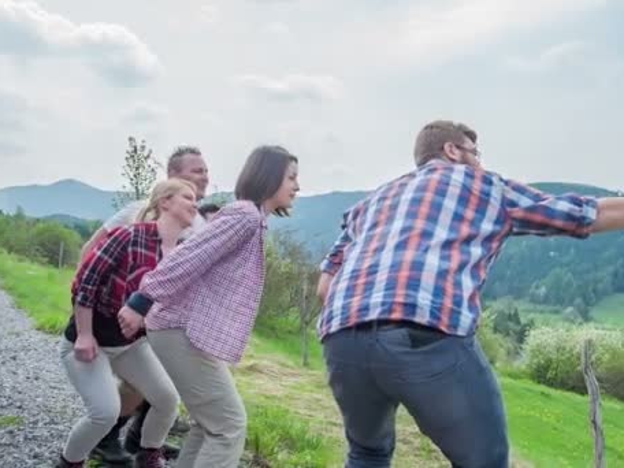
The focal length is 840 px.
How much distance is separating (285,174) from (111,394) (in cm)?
164

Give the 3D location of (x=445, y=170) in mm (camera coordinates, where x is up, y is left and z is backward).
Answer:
(236, -496, -3091)

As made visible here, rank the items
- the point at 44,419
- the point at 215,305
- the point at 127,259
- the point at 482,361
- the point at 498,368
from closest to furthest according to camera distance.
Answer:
the point at 482,361, the point at 215,305, the point at 127,259, the point at 44,419, the point at 498,368

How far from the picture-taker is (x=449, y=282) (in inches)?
111

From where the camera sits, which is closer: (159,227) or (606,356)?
(159,227)

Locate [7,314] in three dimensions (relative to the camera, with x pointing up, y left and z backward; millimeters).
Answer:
(-1735, 6590, -18386)

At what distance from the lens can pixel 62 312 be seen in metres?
18.7

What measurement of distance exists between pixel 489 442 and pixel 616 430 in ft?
116

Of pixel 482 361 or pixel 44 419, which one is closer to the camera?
pixel 482 361

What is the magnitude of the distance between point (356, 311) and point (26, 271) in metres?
34.2

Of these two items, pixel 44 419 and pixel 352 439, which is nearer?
pixel 352 439

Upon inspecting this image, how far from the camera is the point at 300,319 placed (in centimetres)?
3085

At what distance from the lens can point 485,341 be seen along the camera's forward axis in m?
57.5

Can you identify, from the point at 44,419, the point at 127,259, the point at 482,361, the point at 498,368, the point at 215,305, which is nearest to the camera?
the point at 482,361

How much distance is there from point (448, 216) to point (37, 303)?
19555mm

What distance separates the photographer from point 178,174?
583 centimetres

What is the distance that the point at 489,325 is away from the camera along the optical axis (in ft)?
201

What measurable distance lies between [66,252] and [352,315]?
62410mm

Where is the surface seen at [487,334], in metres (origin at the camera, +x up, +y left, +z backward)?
(-7.24, -12.65, -59.78)

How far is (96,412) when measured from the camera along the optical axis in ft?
15.2

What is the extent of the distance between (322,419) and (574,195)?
724 centimetres

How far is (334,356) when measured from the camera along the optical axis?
2.97m

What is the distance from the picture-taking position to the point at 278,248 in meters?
30.0
